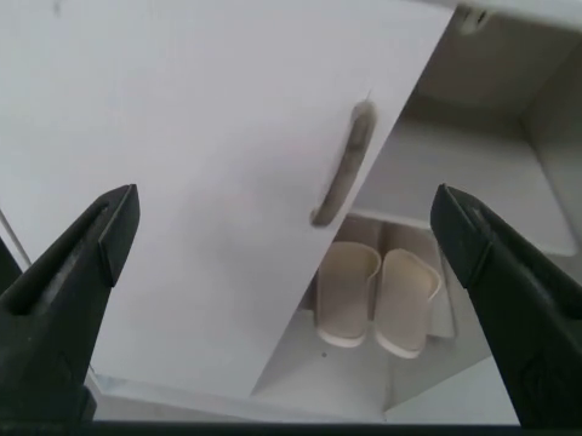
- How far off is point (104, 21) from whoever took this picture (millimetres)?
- 204 millimetres
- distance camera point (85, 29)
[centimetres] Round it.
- 21 centimetres
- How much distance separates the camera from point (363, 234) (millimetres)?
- 555 millimetres
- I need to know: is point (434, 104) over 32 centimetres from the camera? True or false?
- true
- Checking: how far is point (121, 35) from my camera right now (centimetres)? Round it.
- 21 centimetres
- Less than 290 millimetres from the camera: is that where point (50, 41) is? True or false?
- true
